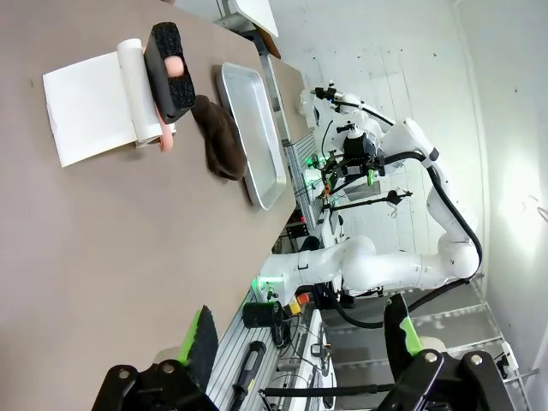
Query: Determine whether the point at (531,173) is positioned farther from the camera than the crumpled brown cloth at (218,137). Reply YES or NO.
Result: YES.
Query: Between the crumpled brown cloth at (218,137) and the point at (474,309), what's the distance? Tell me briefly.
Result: Looks like 4.12 m.
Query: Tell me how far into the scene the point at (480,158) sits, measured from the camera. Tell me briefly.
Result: I'd estimate 3.22 m.
